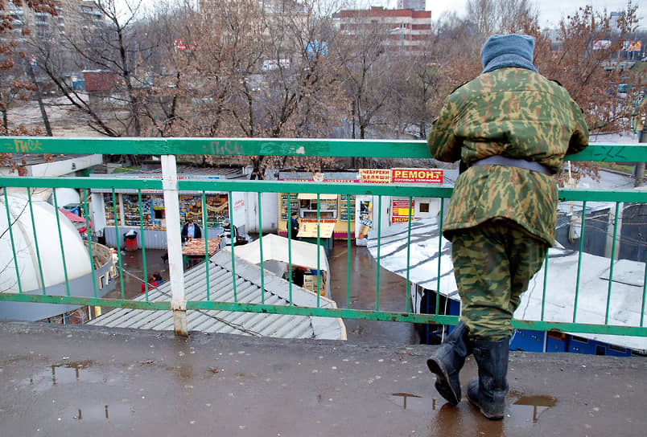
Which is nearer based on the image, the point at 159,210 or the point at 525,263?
the point at 525,263

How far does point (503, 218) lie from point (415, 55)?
37035 mm

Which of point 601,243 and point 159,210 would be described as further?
point 159,210

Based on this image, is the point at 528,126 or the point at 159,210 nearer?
the point at 528,126

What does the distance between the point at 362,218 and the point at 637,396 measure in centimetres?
2013

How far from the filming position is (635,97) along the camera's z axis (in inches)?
662

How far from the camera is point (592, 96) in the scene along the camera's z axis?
17.0 metres

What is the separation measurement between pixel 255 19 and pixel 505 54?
22781 millimetres

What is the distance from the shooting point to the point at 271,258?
38.7ft

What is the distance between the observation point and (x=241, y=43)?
21438mm

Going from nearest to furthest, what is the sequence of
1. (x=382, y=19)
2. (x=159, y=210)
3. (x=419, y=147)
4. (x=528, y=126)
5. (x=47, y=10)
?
(x=528, y=126)
(x=419, y=147)
(x=47, y=10)
(x=159, y=210)
(x=382, y=19)

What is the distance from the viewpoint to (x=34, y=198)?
35.5ft

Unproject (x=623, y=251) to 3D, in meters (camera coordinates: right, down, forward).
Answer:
(7.86, 0.88, 12.67)

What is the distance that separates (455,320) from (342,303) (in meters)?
14.1

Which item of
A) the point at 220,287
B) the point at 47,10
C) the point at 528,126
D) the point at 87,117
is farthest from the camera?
the point at 87,117

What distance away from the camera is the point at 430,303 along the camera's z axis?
479 inches

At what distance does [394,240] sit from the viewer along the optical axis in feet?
36.1

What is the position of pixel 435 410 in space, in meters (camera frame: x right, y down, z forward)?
(0.57, 0.97, 2.46)

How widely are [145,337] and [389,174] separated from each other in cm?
1814

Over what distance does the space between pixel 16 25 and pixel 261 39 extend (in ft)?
32.4

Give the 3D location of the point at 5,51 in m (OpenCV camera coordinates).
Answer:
(-7.93, -4.18, 12.05)

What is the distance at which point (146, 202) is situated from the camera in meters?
21.0

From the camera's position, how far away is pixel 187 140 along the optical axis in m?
2.91
